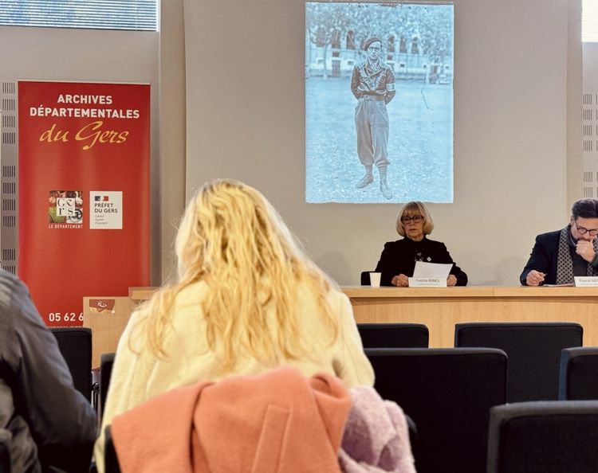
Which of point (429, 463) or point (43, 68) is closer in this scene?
point (429, 463)

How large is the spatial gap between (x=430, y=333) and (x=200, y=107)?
315 cm

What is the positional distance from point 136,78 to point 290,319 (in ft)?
18.7

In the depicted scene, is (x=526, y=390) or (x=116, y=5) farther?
(x=116, y=5)

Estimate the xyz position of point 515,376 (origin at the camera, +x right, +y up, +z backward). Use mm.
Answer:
(772, -499, -2863)

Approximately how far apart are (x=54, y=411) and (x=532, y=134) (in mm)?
5923

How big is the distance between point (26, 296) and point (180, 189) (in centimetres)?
500

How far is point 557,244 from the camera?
5266 mm

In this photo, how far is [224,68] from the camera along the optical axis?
665 cm

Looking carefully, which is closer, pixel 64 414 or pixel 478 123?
pixel 64 414

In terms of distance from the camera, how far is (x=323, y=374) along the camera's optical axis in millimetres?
1261

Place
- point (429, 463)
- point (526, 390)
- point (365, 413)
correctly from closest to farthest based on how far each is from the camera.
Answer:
point (365, 413) → point (429, 463) → point (526, 390)

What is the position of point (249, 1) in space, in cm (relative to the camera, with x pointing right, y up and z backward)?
(-41, 196, -668)

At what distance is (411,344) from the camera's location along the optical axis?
2.76 m

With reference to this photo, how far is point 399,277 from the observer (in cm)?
485

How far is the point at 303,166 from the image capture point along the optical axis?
6.74 meters

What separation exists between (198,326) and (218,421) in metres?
0.43

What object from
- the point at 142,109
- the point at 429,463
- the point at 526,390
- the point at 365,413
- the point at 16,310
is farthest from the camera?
the point at 142,109

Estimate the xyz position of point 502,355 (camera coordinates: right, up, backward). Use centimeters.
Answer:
(53, -31, -209)

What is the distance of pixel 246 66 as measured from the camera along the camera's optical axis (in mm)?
6691

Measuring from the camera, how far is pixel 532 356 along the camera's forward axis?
285 cm

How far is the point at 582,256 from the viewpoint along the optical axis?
5027mm

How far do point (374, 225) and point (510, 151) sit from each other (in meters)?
1.34
